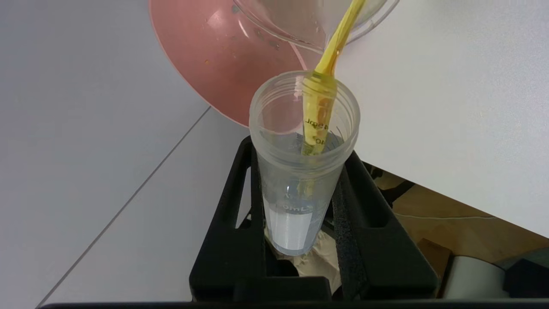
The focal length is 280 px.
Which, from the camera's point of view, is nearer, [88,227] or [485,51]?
[485,51]

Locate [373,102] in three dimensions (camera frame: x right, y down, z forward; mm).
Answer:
(99, -48, 269)

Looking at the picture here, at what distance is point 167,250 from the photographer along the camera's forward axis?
0.487 meters

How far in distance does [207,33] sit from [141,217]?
28.2 centimetres

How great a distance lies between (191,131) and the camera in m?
0.424

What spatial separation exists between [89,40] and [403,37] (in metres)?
0.266

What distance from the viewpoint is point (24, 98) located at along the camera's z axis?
8.81 inches

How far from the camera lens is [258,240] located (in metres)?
0.076

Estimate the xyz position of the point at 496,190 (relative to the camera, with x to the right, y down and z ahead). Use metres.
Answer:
(0.225, 0.038, 0.273)

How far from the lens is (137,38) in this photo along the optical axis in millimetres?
285

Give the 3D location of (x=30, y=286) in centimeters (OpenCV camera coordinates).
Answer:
(-26.4, 14.7, 30.1)

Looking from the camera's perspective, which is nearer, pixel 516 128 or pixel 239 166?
pixel 239 166

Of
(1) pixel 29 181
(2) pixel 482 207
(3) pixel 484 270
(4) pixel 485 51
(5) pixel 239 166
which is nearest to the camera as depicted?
(5) pixel 239 166

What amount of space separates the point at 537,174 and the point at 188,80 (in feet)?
1.054

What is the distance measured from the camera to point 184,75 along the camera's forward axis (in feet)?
0.863

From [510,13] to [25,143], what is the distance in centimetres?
36.7

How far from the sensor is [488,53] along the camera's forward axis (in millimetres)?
180

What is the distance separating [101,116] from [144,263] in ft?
0.886

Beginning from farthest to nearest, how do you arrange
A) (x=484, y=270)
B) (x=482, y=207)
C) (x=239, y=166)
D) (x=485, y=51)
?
(x=484, y=270)
(x=482, y=207)
(x=485, y=51)
(x=239, y=166)

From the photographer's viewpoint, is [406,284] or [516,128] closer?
[406,284]

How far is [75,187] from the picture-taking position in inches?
11.60

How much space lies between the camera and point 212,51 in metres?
0.267

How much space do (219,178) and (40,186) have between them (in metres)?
0.302
